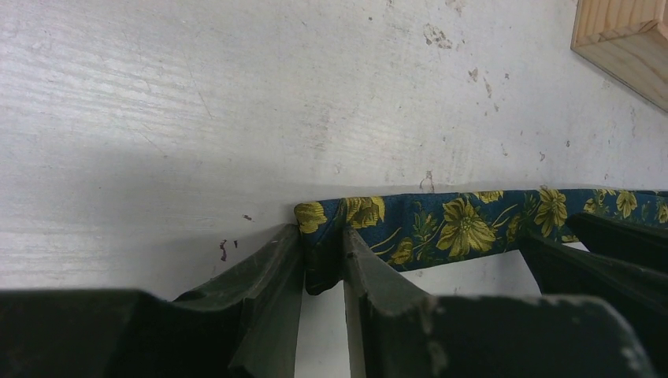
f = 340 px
Between the point at column 227, row 125 and the point at column 209, row 292, what's the distance (millimetres)? Leave out the unit.
Answer:
77
Estimate the real-world distance between the point at column 90, row 95 and the point at column 203, row 98. Use millimetres. Leave out the unit.
Answer:
35
Please tell me the depth of the point at column 209, row 292 as seen from the camera. Use millimetres. Leave out the unit.
Answer:
75
Depth reading at the point at column 395, row 250 (millimetres)? Leave out the unit.
Answer:
169
Distance between the point at column 55, row 124 and the point at column 418, row 57 please
Use millimetres. Leave out the unit.
Answer:
160
Please tell me the depth of the point at column 90, row 95 as seen from the camera. Use millimetres. Leave out the unit.
Answer:
110
Which one is less deep in the scene, the point at column 55, row 124 or the point at column 203, row 98?
Answer:
point at column 55, row 124
From the camera's point of view, is the point at column 418, row 57 more than 400 mm away?
Answer:
No.
